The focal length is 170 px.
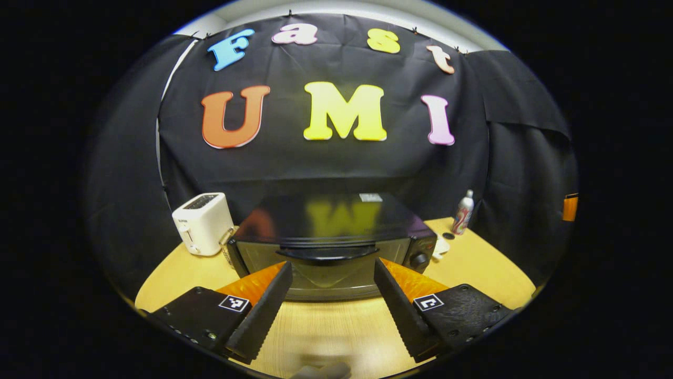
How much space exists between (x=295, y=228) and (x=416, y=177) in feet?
1.987

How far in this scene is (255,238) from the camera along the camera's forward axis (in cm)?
19.9

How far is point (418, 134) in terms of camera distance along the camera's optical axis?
0.615 meters

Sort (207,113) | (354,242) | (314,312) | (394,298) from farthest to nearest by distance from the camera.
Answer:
(207,113)
(314,312)
(354,242)
(394,298)

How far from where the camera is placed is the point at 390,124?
0.597 meters

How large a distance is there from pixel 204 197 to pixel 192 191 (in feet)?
0.706

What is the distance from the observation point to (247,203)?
1.898 feet

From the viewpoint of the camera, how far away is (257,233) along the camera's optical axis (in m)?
0.212

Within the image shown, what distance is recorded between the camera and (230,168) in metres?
0.534

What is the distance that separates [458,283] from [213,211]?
66.8 cm

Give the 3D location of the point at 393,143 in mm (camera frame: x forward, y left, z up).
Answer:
(612, -231, 223)

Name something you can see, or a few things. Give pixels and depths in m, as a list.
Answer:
- electric oven [336,218]: 0.262 m

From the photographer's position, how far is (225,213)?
0.458m

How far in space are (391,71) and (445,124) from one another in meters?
0.374

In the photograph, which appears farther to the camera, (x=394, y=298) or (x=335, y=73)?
(x=335, y=73)

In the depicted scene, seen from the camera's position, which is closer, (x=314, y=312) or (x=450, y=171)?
(x=314, y=312)

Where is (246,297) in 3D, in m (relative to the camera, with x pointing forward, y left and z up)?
(0.075, 0.055, -0.074)

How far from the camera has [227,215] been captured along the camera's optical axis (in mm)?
472
